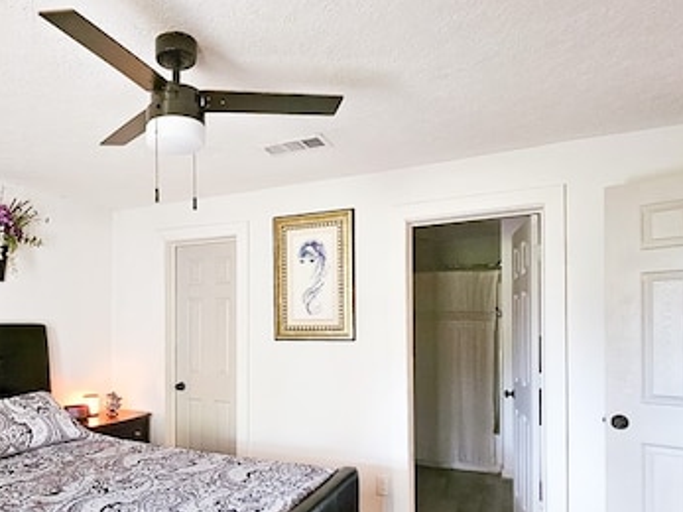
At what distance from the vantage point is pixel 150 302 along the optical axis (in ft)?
13.1

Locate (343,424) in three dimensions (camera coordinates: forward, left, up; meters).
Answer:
(3.43, 0.00, -1.09)

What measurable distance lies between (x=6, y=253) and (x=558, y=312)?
3199mm

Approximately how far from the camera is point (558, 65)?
2.33 meters

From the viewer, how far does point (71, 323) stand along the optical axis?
3604mm

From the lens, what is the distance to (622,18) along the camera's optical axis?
203 centimetres

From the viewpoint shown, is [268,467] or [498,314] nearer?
[268,467]

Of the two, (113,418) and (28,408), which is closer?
(28,408)

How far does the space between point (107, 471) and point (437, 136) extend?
7.56 ft

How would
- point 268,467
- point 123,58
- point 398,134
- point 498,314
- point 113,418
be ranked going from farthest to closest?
point 498,314, point 113,418, point 398,134, point 268,467, point 123,58

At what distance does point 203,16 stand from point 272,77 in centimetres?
46

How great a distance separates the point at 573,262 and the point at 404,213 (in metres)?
0.93

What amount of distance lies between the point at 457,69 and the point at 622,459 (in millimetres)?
1937

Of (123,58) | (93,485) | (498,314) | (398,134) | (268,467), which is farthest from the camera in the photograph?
(498,314)

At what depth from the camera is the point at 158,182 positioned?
3.33 metres

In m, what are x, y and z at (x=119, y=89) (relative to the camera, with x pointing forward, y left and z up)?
(2.15, 0.91, 0.67)

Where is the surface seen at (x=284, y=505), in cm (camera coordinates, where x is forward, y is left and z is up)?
(193, 22, -94)

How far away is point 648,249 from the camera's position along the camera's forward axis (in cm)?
285

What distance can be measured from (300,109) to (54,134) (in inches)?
58.6

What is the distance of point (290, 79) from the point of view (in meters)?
2.22

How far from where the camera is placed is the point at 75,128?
2.50 m

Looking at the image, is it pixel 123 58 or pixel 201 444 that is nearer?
pixel 123 58

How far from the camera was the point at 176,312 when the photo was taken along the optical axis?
4058 mm
